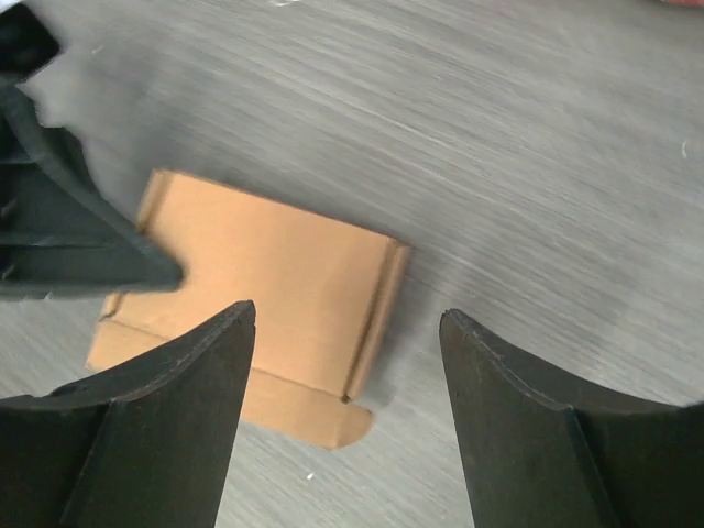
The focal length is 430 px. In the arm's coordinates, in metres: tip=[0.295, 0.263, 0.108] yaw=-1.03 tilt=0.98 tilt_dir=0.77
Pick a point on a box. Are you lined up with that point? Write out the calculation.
Box: at (321, 277)
Where the gripper would land if lowered vertically: (405, 307)
Error right in the image ≈ -0.037 m
Error up in the image ≈ 0.015 m
Image right, in the arm's axes = (cos(yaw), sin(yaw)) = (cos(-1.03), sin(-1.03)) = (0.515, -0.857)
Image up, in the arm's axes = (-sin(yaw), cos(yaw)) = (0.857, 0.515)
Move = error right · image right + error up · image up = -0.037 · (0.515, -0.857) + 0.015 · (0.857, 0.515) = (-0.006, 0.039) m
Target = tip + move = (0.295, 0.263) + (-0.006, 0.039) = (0.289, 0.302) m
Distance to move = √((-0.006)² + 0.039²) = 0.039 m
Lined up (within 0.02 m)? 0.039 ≥ 0.02, so no
